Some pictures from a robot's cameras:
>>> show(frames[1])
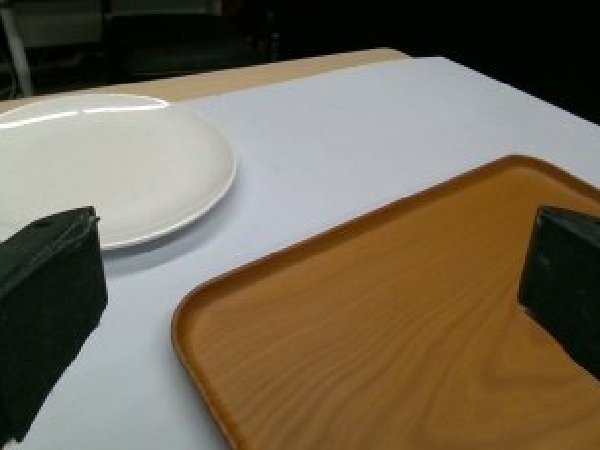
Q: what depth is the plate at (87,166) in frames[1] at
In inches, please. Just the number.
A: 12.2
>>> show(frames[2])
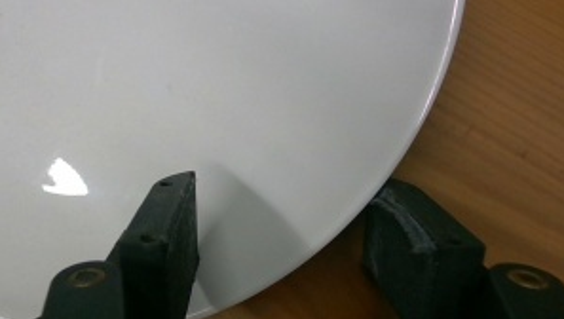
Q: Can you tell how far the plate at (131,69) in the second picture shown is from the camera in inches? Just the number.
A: 4.4
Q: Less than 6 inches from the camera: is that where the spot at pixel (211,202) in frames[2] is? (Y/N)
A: Y
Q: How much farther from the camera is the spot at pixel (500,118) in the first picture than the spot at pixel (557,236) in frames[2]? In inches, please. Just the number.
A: 15.7
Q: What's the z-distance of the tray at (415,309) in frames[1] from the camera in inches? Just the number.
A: 10.1
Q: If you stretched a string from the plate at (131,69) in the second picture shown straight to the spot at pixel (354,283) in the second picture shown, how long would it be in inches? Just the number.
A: 3.3
